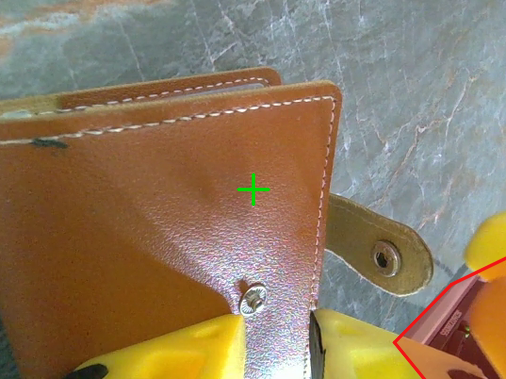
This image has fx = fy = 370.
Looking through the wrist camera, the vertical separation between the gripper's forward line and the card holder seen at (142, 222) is 0.04 m up.
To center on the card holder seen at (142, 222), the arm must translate left.
